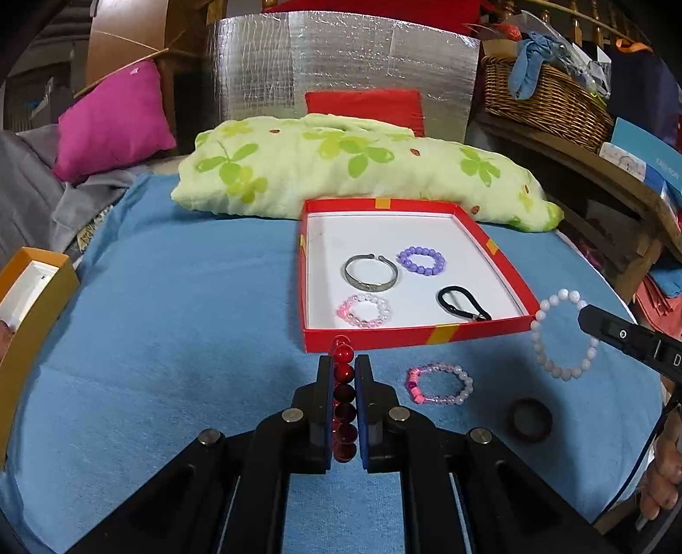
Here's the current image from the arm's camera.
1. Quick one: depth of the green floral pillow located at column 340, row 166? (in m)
0.393m or so.
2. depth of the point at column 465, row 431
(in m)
0.170m.
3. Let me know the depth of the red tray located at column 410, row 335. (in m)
0.225m from the camera.
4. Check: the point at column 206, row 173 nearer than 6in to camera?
Nope
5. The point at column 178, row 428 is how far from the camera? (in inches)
Maybe 6.3in.
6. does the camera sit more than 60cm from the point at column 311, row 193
Nope
